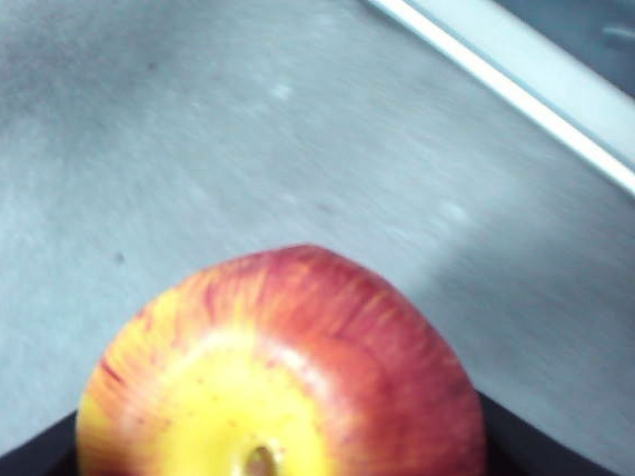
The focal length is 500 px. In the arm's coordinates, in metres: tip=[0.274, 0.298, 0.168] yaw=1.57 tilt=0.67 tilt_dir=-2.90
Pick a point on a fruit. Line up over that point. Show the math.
Fruit: at (286, 399)
Spot straight below the gripper: (292, 385)
Error right in the image ≈ 0.007 m
Error up in the image ≈ -0.004 m
Image right, in the arm's axes = (cos(yaw), sin(yaw)) = (cos(1.57), sin(1.57)) = (0.001, 1.000)
Image up, in the arm's axes = (-sin(yaw), cos(yaw)) = (-1.000, 0.001)
Move = error right · image right + error up · image up = 0.007 · (0.001, 1.000) + (-0.004) · (-1.000, 0.001) = (0.004, 0.007) m
New position = tip + move = (0.274, 0.298) + (0.004, 0.007) = (0.278, 0.305) m
Distance to move = √(0.004² + 0.007²) = 0.008 m
Already lined up (within 0.02 m)? 0.008 < 0.02, so yes
